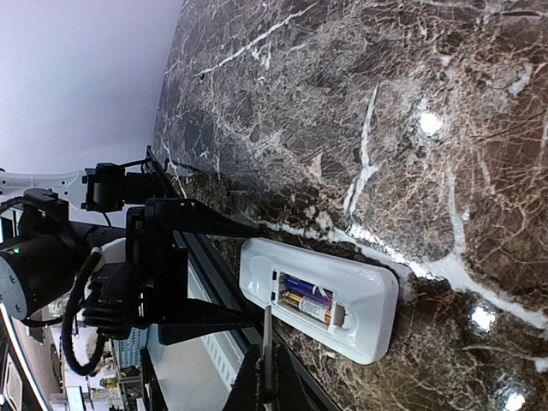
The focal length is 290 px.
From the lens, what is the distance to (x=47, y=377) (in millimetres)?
2309

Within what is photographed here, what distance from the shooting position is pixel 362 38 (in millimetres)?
147

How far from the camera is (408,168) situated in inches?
4.95

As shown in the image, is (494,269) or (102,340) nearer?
(494,269)

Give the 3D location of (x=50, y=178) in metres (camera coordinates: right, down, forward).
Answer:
(-0.357, -0.046, 0.396)

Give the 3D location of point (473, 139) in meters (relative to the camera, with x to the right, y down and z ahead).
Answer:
(0.086, -0.028, 0.098)

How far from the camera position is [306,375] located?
177mm

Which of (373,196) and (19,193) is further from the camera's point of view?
(19,193)

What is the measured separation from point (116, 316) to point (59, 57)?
27.18 inches

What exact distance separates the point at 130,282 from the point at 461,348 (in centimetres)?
17.2

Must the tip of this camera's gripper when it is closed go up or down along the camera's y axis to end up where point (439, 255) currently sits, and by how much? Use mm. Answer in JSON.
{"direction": "up", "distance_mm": 30}

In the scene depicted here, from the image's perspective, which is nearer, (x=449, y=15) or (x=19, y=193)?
(x=449, y=15)

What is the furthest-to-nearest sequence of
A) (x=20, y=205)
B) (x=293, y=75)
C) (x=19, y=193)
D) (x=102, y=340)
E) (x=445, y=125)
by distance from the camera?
(x=19, y=193), (x=20, y=205), (x=293, y=75), (x=102, y=340), (x=445, y=125)

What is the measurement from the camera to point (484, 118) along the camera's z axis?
3.67 inches

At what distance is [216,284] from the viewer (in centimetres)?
30.6

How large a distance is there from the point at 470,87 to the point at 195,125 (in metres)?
0.347

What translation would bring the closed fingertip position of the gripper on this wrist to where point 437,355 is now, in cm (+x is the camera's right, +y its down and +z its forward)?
(7.7, 1.6, 1.2)

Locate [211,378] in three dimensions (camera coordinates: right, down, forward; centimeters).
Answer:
(-6.7, 21.1, 31.2)

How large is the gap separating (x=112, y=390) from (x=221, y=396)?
312.6cm

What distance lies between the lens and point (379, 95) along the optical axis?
0.139 metres

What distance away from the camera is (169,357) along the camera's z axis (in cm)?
48.8

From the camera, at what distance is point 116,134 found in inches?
25.63

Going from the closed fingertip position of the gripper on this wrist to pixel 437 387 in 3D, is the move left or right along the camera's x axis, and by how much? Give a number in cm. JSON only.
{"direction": "right", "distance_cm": 7.9}

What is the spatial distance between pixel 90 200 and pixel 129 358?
524 mm

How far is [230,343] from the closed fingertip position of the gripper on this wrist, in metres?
0.196

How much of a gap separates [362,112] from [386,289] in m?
0.093

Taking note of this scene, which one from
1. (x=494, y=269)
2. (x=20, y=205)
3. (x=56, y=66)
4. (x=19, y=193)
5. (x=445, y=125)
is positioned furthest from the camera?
(x=56, y=66)
